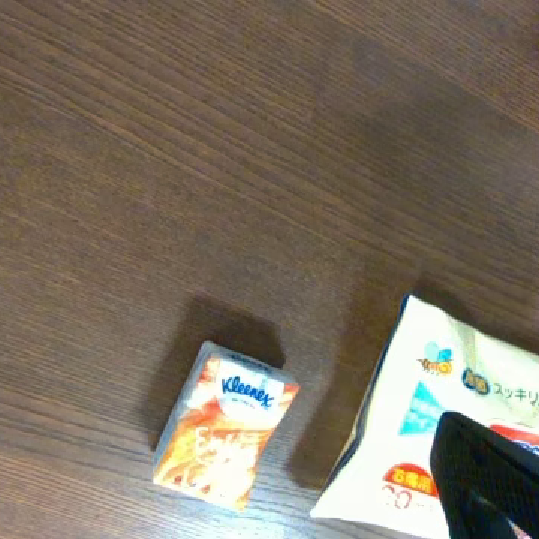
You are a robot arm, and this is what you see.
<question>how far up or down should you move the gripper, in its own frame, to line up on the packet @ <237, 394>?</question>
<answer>Down: 8.8 cm.</answer>
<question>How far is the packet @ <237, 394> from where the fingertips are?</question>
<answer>14.7 cm.</answer>
